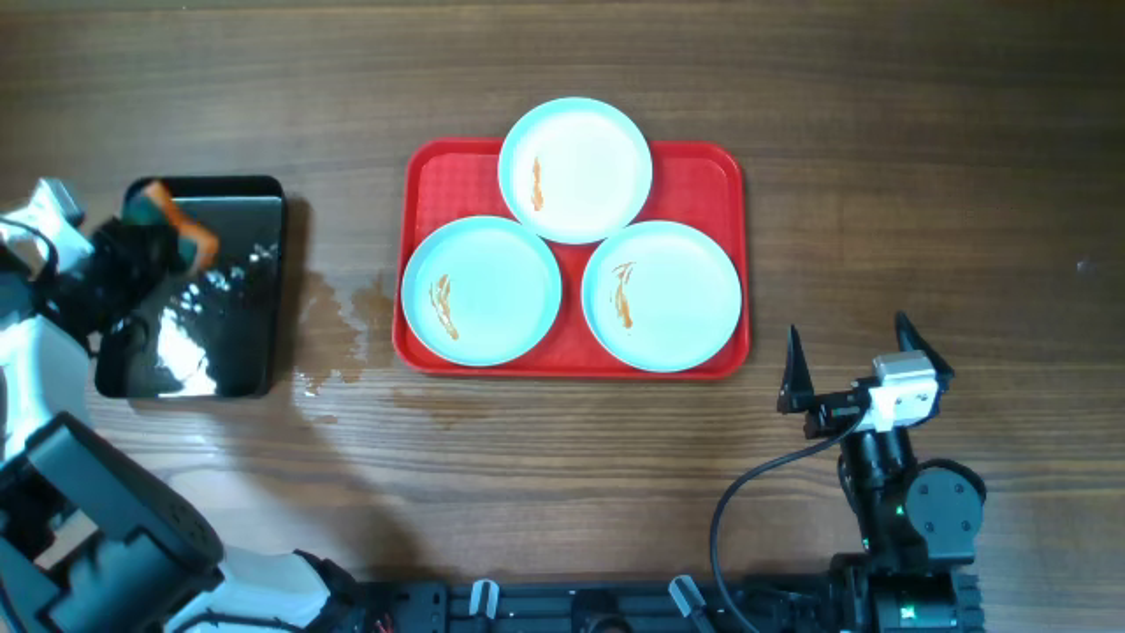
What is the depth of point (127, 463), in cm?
46.6
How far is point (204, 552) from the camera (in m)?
0.461
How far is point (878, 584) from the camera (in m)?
0.644
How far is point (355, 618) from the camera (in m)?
0.736
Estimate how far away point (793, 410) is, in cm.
71.7
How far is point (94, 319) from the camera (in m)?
0.705
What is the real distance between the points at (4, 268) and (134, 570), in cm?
35.4
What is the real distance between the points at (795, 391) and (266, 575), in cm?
45.2
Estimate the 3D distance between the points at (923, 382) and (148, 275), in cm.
70.4
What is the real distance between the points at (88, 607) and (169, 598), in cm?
4.1
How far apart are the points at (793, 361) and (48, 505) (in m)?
0.565
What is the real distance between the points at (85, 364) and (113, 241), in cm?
17.1
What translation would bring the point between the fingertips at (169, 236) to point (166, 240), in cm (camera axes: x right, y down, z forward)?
0.2, 0.5, -1.1
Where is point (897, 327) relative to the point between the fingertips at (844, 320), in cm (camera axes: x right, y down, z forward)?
4.9, 0.7, -0.1
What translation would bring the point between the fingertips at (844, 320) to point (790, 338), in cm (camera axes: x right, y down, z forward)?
-5.2, 1.6, -0.4
